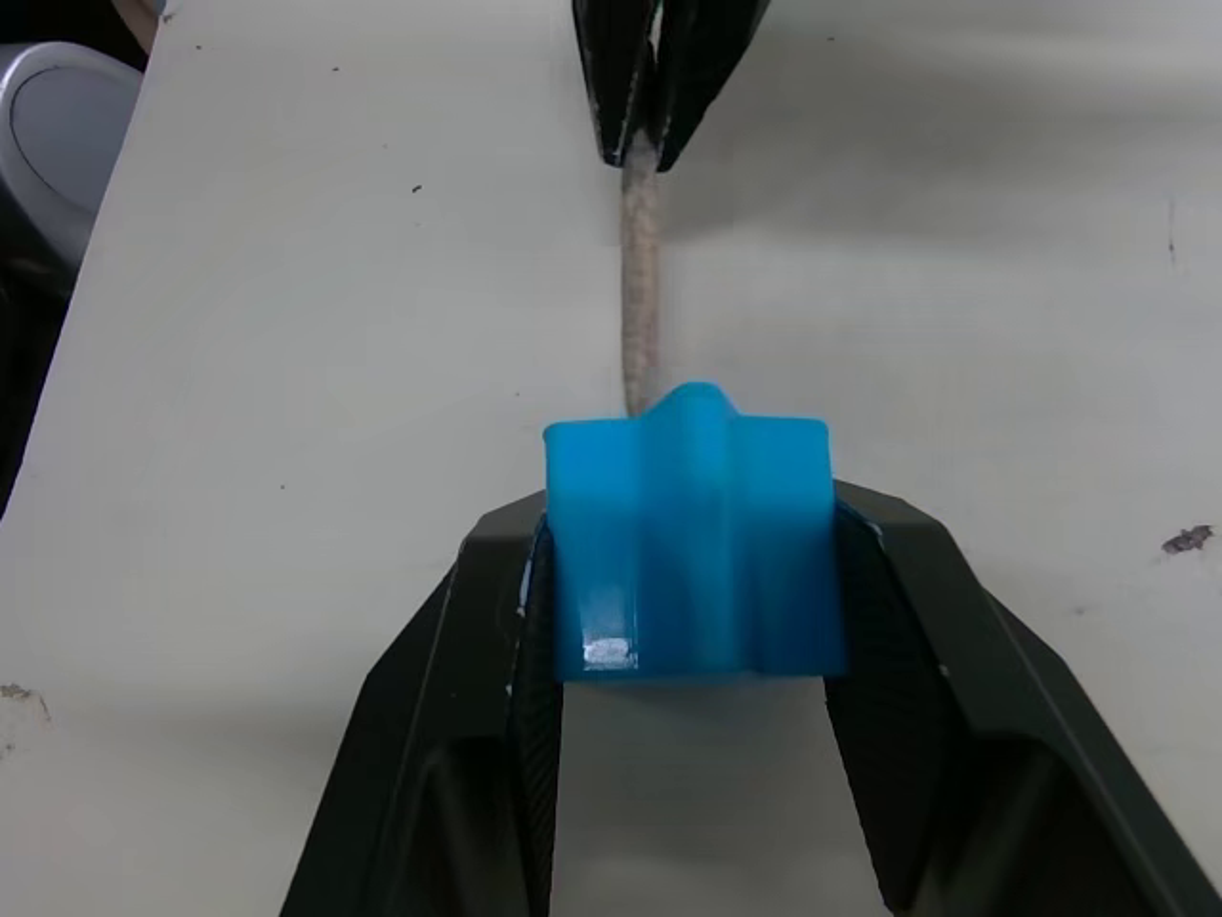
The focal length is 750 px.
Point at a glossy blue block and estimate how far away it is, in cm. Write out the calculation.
Location: (690, 511)
Edges: (683, 387), (701, 674)
Span in pixels = √((701 − 683)² + (674 − 387)²) = 288 px
Real span ≈ 3.0 cm
Depth = focal length × real span / span in pixels = 750 × 3.0 / 288 = 7.8 cm
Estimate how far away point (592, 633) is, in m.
0.077
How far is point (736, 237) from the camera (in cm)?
11.4
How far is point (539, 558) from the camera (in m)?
0.077
